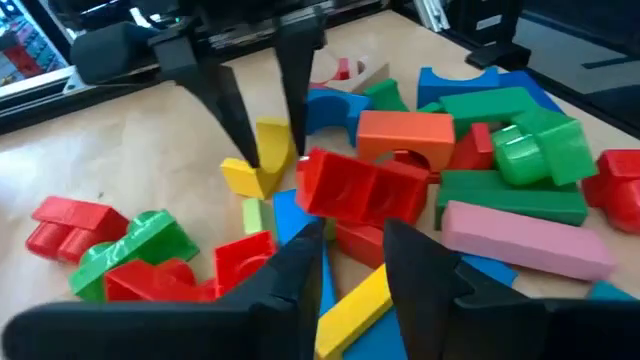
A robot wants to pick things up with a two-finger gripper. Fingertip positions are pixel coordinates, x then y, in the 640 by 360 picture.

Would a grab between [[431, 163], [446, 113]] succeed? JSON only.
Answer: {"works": true}

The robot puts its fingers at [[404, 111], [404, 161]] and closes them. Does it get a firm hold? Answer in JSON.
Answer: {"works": true}

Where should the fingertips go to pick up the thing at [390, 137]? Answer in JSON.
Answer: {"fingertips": [[348, 131], [466, 141]]}

